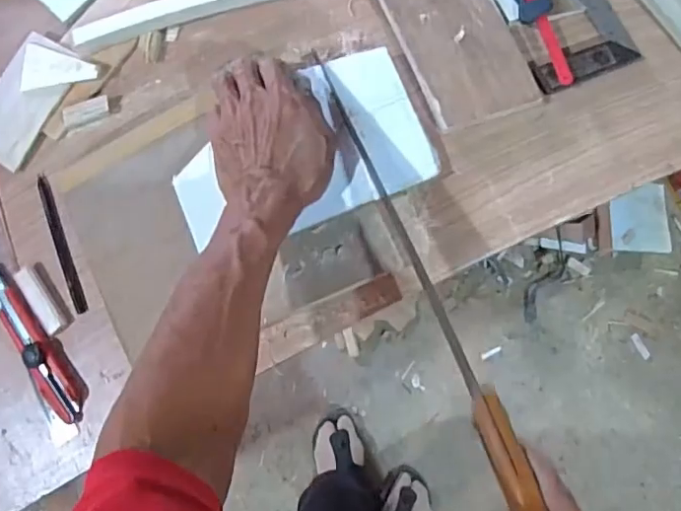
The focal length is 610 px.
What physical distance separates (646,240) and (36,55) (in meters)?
1.160

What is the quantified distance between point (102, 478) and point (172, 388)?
57 millimetres

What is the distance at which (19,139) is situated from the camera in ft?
1.690

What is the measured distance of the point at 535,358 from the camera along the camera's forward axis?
1231 mm

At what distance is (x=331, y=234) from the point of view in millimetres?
486

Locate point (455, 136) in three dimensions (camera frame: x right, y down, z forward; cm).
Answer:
(9.5, -10.4, 50.9)

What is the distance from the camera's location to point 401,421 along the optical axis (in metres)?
1.220

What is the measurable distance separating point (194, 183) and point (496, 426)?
0.294 m

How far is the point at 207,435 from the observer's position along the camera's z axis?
289 millimetres

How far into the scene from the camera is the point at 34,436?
490 millimetres

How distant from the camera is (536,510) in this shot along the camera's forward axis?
33.2 cm

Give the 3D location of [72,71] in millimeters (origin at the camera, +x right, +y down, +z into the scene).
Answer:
(-247, -184, 513)

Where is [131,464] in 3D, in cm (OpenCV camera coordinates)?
(-9.5, 8.8, 24.7)

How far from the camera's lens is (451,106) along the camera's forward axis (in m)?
0.497

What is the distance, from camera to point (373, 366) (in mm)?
1253
